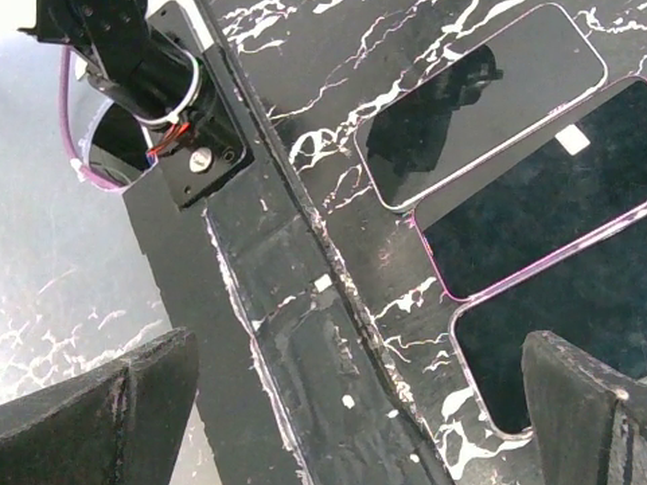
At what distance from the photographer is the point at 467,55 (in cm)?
35.8

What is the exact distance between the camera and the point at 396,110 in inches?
14.64

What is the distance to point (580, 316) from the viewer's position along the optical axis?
0.27 m

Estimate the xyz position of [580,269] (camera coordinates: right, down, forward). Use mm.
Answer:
(129, 13, 281)

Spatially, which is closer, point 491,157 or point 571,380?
point 571,380

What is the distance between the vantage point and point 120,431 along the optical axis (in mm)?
110

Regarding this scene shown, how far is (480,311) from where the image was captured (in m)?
0.30

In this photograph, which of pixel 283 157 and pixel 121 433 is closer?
pixel 121 433

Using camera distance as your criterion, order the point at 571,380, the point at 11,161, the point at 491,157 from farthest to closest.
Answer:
the point at 11,161, the point at 491,157, the point at 571,380

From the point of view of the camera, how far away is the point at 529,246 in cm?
29.8

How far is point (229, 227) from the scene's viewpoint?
0.42 meters

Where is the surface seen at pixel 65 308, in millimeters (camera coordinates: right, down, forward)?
(-200, 52, 477)

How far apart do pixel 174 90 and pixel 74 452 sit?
390 mm

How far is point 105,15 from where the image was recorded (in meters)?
0.38

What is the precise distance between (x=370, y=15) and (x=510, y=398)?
281mm

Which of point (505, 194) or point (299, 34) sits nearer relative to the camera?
point (505, 194)

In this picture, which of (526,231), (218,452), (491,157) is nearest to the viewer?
(526,231)

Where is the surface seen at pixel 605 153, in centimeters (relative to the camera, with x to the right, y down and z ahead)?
(14.8, -4.7, 29.4)

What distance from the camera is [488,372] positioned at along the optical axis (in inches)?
11.35

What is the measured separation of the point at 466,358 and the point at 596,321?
0.224ft

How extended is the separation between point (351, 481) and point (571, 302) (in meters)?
0.15

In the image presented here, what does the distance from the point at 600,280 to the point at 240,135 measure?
272 mm

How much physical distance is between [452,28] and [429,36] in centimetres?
1.6
